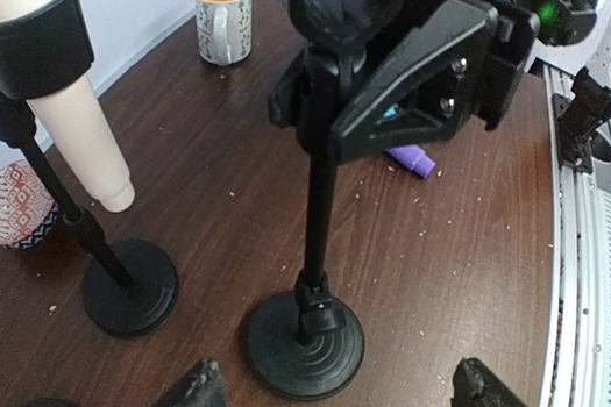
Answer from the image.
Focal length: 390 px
L/R of the cream microphone w.r.t. gripper ... Left.
the cream microphone ahead of fingertips along the gripper's pointing direction ... 0.096 m.
